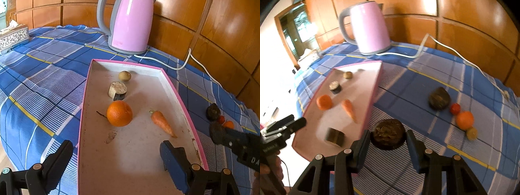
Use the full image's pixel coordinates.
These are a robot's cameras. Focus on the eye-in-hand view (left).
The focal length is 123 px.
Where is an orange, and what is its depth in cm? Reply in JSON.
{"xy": [119, 113], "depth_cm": 17.2}
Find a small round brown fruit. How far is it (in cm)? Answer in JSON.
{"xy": [124, 75], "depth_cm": 26.2}
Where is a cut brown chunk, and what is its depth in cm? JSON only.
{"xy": [117, 90], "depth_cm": 22.0}
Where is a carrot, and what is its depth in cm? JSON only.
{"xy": [161, 122], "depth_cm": 19.7}
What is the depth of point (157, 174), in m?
0.151
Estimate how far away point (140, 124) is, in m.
0.206
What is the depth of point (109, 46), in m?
0.399
